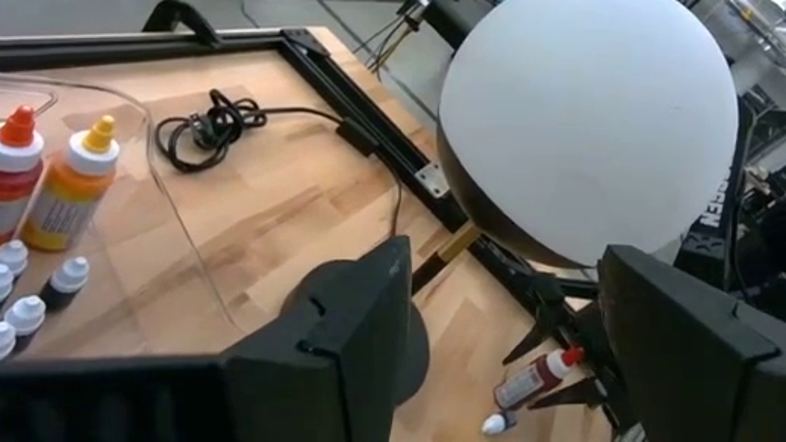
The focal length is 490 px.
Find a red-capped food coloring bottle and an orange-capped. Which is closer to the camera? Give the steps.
Red-capped food coloring bottle: pixel (541, 376), depth: about 52.5 cm
Orange-capped: pixel (15, 133), depth: about 27.5 cm
Compare the depths: 27.5 < 52.5
Closer to the camera: orange-capped
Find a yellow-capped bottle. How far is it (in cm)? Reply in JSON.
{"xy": [79, 174], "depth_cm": 30.8}
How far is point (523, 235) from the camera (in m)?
0.299
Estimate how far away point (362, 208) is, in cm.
62.0
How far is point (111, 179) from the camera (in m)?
0.326
